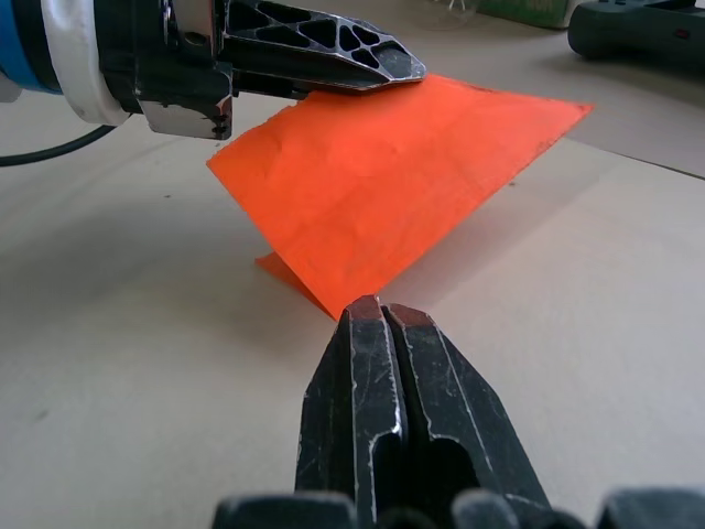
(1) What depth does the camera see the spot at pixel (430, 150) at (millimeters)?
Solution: About 158 millimeters from the camera.
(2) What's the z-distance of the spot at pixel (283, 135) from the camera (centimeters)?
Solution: Approximately 15.8 centimeters.
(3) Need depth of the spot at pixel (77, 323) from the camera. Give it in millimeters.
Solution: The depth is 174 millimeters.
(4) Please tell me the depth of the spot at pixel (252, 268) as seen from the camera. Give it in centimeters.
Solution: About 18.9 centimeters.
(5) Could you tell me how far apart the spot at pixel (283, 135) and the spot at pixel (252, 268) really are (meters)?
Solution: That's roughly 0.061 meters.
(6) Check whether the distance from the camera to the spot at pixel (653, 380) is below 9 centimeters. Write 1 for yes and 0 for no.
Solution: 0
